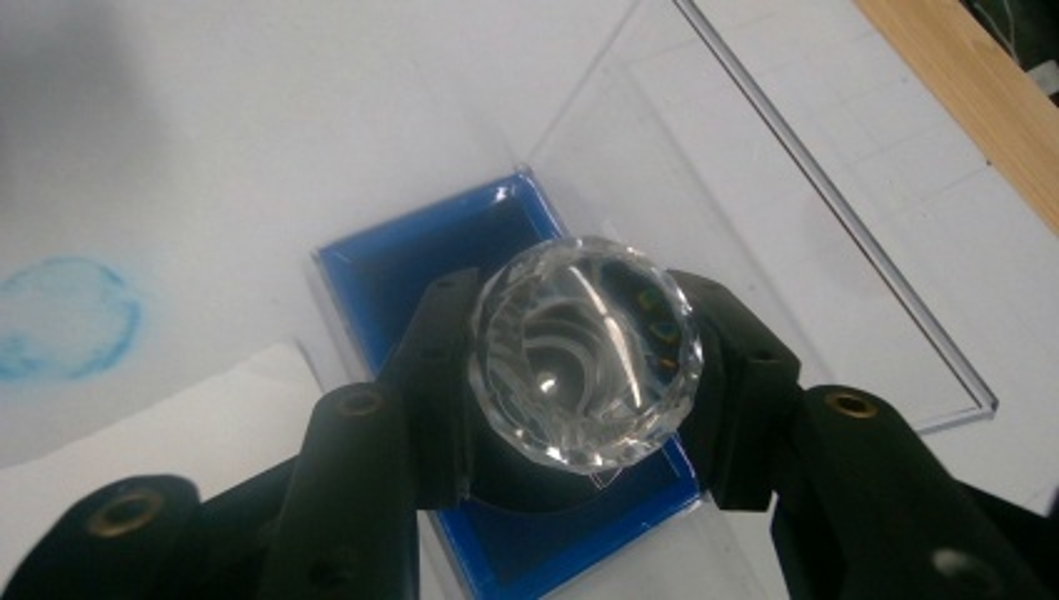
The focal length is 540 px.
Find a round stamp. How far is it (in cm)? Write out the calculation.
Pixel: (583, 353)
Endpoints: (584, 238), (584, 473)
Apparent size = 473 - 238 = 235 px
Physical size: about 3.9 cm
Depth = focal length * physical size / apparent size = 540 * 3.9 / 235 = 9.0 cm
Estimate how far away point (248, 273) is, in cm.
19.8
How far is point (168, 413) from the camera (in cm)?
17.8
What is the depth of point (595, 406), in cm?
8.7
